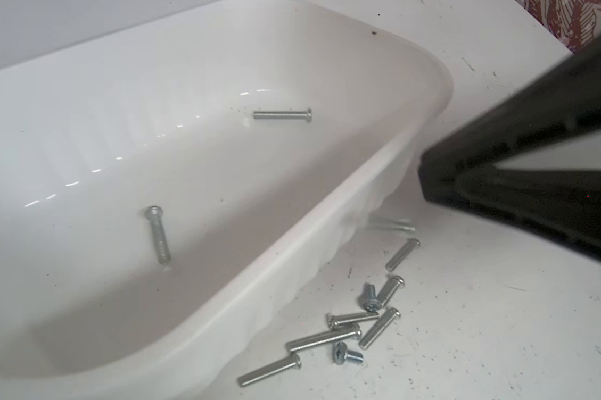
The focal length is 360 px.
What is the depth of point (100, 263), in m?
0.188
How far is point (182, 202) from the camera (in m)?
0.218
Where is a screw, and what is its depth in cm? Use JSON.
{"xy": [154, 211], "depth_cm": 20.7}
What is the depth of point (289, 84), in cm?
27.3
